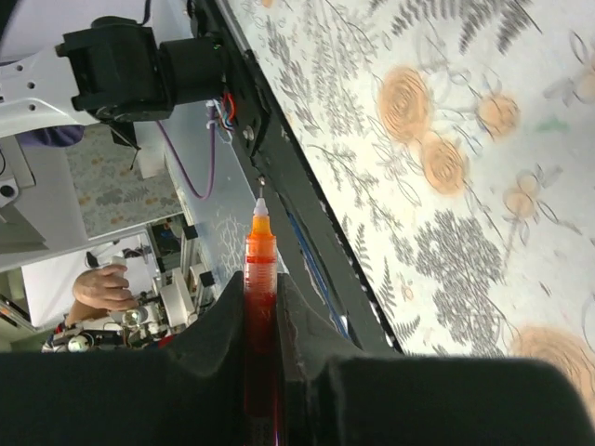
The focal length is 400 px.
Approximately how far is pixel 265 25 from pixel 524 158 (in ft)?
0.806

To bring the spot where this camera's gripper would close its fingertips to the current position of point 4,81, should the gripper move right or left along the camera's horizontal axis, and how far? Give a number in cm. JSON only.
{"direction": "left", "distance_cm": 23.8}

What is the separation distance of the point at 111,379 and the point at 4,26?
0.152 metres

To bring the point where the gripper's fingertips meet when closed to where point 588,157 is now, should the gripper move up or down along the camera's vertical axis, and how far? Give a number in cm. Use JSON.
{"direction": "up", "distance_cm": 4.4}

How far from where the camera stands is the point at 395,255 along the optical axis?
266 mm

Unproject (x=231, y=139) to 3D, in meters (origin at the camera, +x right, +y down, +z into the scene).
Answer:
(-0.079, -0.100, 0.480)

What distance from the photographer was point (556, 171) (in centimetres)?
16.4

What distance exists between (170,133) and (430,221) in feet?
2.229

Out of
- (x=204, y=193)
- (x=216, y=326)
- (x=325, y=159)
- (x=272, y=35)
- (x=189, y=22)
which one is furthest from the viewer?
(x=204, y=193)

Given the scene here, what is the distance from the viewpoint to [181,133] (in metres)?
0.706

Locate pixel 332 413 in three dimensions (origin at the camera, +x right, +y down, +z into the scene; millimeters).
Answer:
(3, 15, 32)

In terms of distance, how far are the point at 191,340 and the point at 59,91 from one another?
1.128 feet

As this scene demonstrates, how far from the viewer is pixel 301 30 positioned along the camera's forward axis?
290 mm

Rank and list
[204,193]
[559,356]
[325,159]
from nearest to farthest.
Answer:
[559,356], [325,159], [204,193]

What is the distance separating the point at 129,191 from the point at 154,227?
29.8cm

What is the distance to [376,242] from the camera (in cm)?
28.0

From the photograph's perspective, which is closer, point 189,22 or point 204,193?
point 189,22

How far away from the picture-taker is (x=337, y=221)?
12.61 inches

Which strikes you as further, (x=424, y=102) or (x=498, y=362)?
(x=424, y=102)

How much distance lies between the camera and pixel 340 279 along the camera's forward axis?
336 mm

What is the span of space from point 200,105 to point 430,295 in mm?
433

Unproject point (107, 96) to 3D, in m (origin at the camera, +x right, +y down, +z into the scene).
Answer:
(-0.167, -0.112, 0.341)

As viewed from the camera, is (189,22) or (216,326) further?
(189,22)

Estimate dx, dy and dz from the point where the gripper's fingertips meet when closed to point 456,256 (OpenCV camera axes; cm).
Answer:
(9.7, -0.2, 7.2)

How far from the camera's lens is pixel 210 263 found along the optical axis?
78.5cm

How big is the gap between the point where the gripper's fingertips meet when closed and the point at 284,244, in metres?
0.268

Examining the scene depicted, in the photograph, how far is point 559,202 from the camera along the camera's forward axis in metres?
0.166
